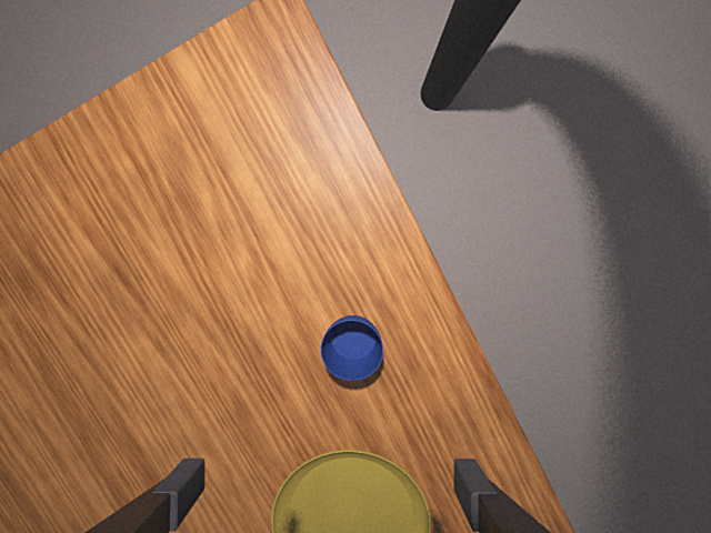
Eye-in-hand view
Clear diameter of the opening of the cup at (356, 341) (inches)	2.6
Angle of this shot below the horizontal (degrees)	83
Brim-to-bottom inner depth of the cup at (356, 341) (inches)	1.8
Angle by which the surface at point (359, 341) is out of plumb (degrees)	90
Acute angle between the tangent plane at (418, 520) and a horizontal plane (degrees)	31
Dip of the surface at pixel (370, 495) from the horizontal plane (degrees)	0
